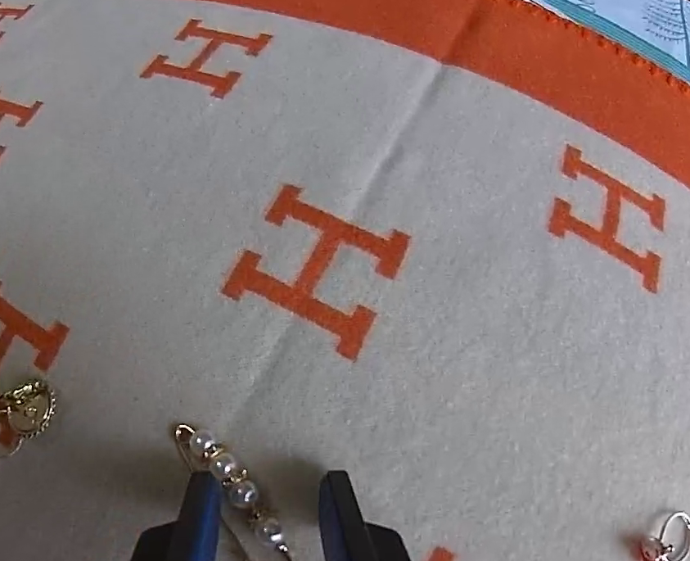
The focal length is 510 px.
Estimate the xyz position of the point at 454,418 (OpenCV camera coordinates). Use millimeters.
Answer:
(31, 37, 132)

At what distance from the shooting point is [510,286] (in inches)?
5.86

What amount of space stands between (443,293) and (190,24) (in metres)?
0.171

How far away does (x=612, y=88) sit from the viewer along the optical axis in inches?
7.59

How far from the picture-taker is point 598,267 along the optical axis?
153mm

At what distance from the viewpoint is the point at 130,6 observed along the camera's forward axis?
219mm

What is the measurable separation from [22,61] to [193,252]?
0.171m

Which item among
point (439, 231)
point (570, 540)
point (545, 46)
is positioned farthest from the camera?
point (545, 46)

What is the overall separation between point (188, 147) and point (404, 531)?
5.73 inches

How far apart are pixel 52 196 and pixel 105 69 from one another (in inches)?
2.85

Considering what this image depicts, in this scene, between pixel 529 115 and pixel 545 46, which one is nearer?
pixel 529 115

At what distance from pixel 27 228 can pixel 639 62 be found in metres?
0.285

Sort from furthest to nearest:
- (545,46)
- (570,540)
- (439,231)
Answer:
(545,46), (439,231), (570,540)

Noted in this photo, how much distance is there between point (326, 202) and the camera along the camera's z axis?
16.1cm

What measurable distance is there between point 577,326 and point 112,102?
0.194 metres

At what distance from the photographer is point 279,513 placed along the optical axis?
0.120 m

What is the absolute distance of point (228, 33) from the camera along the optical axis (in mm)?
202

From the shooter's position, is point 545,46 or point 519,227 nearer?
point 519,227

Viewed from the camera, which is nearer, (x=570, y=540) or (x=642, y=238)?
(x=570, y=540)

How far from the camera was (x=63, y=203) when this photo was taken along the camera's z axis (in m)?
0.163

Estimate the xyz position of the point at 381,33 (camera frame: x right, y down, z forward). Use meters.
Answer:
(0.019, -0.108, 0.200)

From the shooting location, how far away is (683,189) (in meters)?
0.170

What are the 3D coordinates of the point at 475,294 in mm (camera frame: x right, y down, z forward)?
(39, 3, 147)
